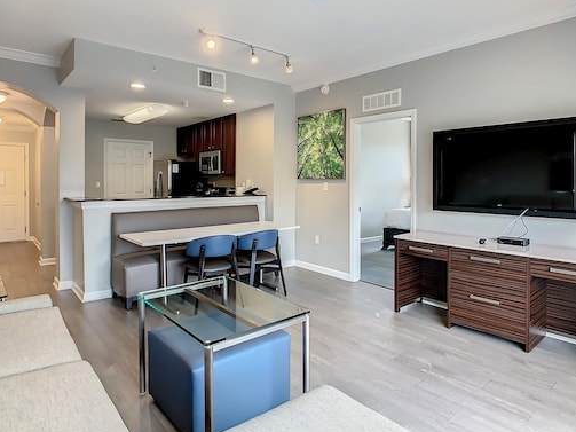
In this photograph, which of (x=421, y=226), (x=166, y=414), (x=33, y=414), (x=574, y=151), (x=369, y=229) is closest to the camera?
(x=33, y=414)

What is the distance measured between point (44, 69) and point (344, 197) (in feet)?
12.7

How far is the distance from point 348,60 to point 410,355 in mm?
3203

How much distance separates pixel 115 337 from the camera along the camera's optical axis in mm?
3215

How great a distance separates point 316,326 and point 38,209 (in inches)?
260

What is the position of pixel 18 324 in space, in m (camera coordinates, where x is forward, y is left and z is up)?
(2.14, 1.49, -0.60)

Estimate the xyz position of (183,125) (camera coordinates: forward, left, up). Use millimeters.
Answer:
(7821, 2175, 1901)

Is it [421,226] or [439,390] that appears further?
[421,226]

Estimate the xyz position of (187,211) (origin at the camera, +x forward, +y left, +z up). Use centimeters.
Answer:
(479, 127, 7)

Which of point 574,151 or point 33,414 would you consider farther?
point 574,151

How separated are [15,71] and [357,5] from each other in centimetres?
369

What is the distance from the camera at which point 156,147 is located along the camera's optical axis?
8.15 meters

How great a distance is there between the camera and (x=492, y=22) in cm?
324

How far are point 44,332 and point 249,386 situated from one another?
112cm

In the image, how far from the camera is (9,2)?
291 centimetres

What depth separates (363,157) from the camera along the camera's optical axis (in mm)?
7390

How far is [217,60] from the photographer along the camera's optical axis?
170 inches

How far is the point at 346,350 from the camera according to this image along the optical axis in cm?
301

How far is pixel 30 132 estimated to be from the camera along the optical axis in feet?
26.7

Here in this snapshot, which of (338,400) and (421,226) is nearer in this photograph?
(338,400)

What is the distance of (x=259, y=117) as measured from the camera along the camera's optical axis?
5.63 m

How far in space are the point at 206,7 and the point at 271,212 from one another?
3.01 meters

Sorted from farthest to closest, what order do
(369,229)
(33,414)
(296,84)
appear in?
1. (369,229)
2. (296,84)
3. (33,414)
